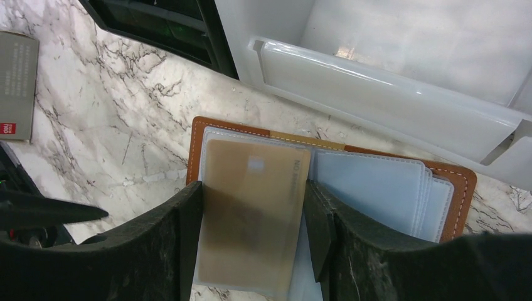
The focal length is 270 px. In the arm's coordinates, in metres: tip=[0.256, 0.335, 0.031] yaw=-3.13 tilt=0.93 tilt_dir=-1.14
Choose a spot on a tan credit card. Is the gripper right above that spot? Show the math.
Tan credit card: pixel (255, 172)
Spot straight below the gripper: (255, 185)
Gap right in the image ≈ 0.003 m
Gap up in the image ≈ 0.008 m
Image right, in the arm's axes = (cos(yaw), sin(yaw)) = (cos(-3.13), sin(-3.13)) = (-1.000, -0.012)
Image up, in the arm's axes = (-sin(yaw), cos(yaw)) = (0.012, -1.000)
Move = gap right * image right + gap up * image up = 0.003 * (-1.000, -0.012) + 0.008 * (0.012, -1.000) = (-0.003, -0.008) m
Goal = tip + move = (0.256, 0.335) + (-0.003, -0.008) = (0.253, 0.327) m
Distance to move = sqrt((-0.003)^2 + (-0.008)^2) = 0.009 m
Lined up (within 0.02 m)? 0.009 < 0.02, so yes
